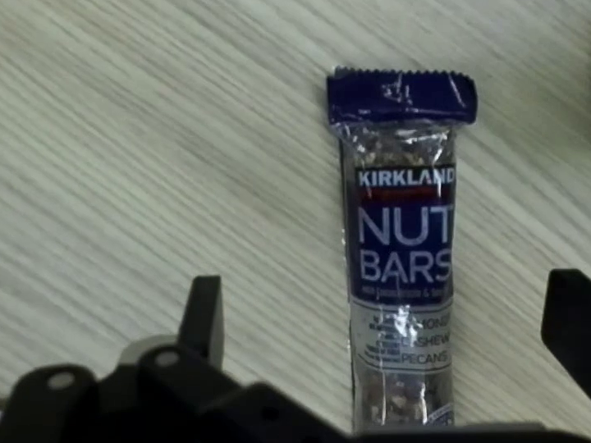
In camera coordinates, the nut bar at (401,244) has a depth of 7in.
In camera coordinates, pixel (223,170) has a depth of 8in.
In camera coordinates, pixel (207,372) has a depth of 4in.
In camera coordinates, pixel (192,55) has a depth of 8in.
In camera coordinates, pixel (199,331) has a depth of 5in.
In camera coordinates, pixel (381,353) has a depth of 8in.
